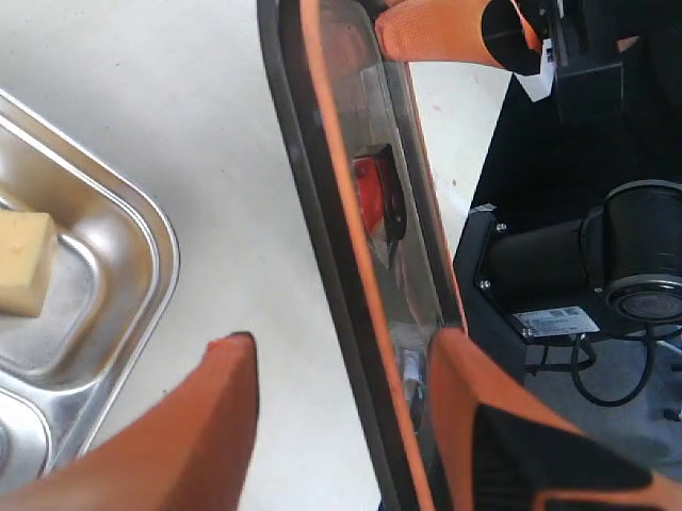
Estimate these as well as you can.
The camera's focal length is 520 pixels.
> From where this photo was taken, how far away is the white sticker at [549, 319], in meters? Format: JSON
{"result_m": 0.458}
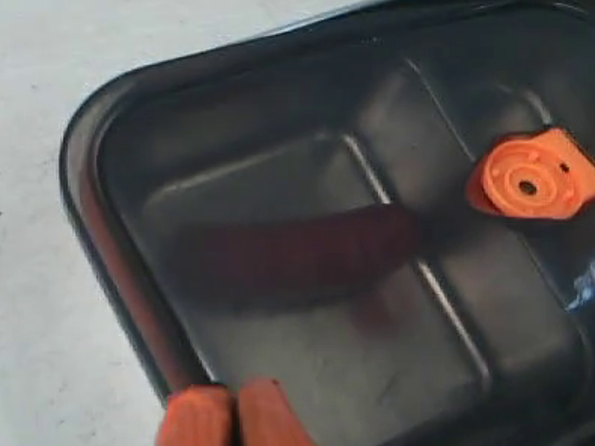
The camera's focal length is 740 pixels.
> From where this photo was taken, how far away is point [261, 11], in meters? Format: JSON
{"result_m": 0.315}
